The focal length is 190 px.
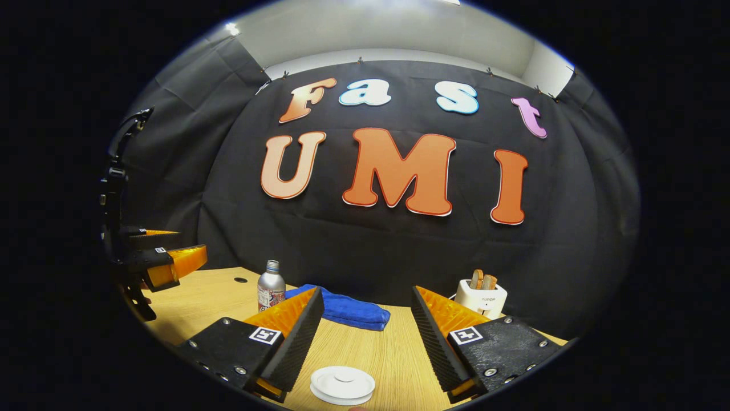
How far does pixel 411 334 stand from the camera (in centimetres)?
39.0

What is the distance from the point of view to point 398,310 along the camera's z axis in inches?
21.82

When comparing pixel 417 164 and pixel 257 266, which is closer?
pixel 417 164

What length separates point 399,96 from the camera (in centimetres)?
63.6

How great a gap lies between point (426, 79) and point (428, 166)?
565 millimetres

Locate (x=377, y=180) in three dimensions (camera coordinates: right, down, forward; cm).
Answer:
(3.9, -11.4, 60.5)

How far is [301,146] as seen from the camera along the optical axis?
686 millimetres

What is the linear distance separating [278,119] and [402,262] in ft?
3.11

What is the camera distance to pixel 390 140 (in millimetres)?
607

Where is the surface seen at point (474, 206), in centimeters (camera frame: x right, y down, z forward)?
(35.5, -1.4, 52.1)

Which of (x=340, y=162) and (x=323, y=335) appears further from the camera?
(x=340, y=162)

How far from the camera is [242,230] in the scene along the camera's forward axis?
0.69 m

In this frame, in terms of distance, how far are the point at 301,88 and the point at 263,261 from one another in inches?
41.24

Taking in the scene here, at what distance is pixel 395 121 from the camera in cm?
61.7

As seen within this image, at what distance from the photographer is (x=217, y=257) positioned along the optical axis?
63.3cm

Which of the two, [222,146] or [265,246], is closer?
[265,246]

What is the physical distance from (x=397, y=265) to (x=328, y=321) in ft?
0.99

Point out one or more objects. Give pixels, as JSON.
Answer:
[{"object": "table", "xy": [388, 354]}]
